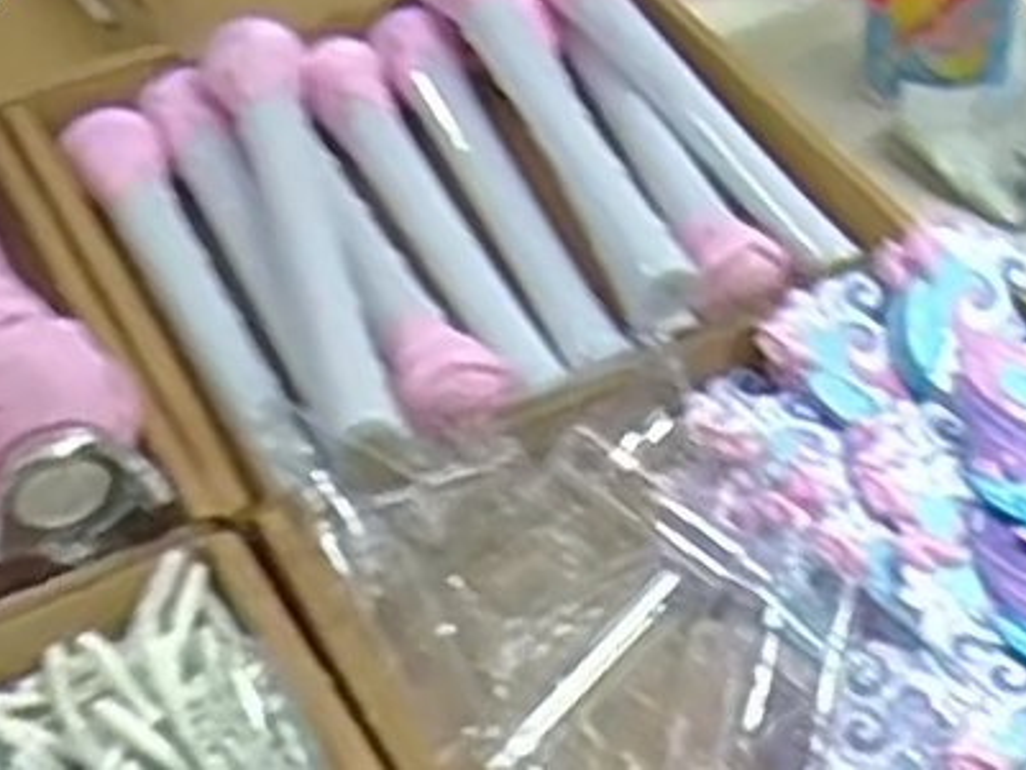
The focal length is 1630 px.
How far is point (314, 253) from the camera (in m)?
0.790
